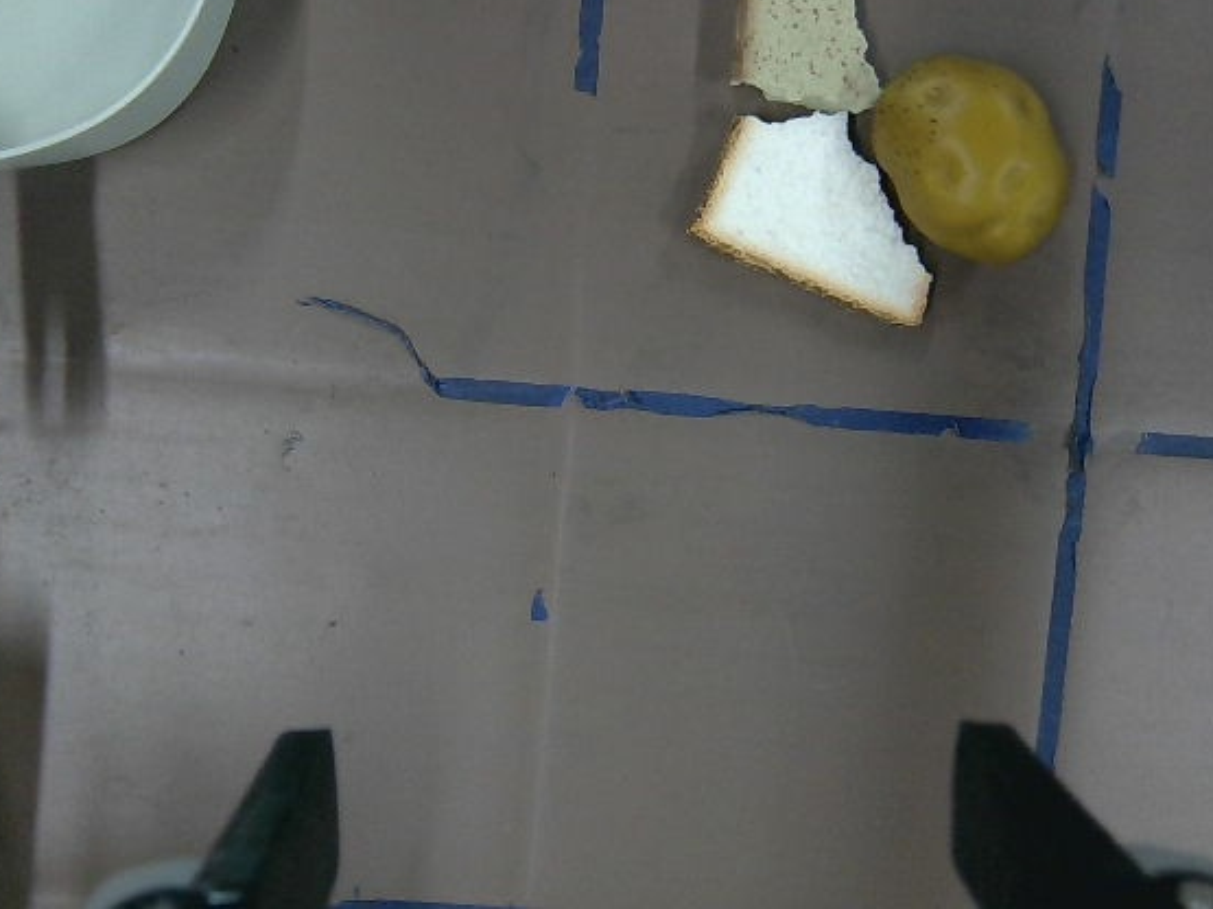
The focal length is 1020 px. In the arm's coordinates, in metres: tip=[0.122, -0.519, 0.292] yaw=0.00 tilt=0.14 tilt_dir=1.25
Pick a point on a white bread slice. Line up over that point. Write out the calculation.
White bread slice: pixel (796, 208)
Going straight down, the gripper lands at: (566, 529)
Gap right in the image ≈ 0.101 m
Gap up in the image ≈ 0.138 m
Image right, in the arm's axes = (cos(yaw), sin(yaw)) = (cos(0.00), sin(0.00)) = (1.000, 0.000)
Image up, in the arm's axes = (-sin(yaw), cos(yaw)) = (0.000, 1.000)
Move = gap right * image right + gap up * image up = 0.101 * (1.000, 0.000) + 0.138 * (0.000, 1.000) = (0.101, 0.138) m
Goal = tip + move = (0.122, -0.519) + (0.101, 0.138) = (0.223, -0.381) m
Distance to move = sqrt(0.101^2 + 0.138^2) = 0.171 m
Already lined up (within 0.02 m)? 0.171 >= 0.02, so no
